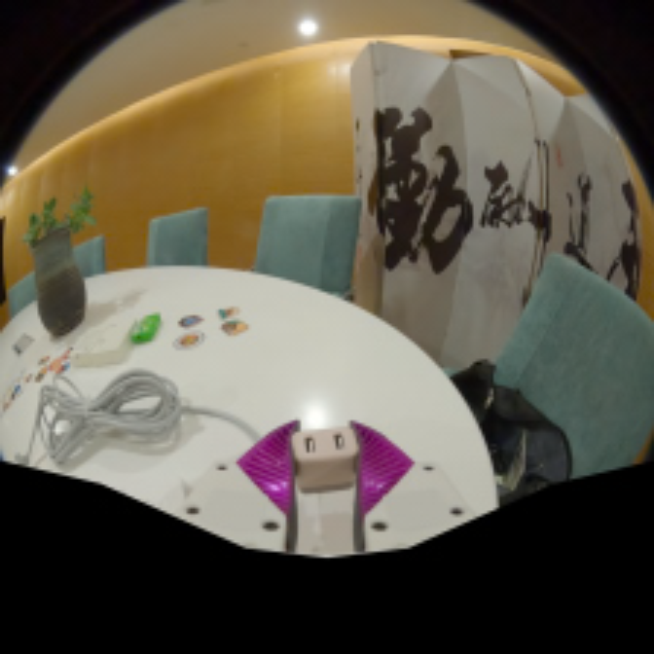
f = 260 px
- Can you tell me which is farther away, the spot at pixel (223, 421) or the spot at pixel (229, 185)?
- The spot at pixel (229, 185).
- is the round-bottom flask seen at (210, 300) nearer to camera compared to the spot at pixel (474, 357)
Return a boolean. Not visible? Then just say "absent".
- absent
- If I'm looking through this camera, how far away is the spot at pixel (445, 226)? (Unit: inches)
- Roughly 40.5 inches.
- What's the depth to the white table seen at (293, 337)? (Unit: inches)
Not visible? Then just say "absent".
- Roughly 15.8 inches.
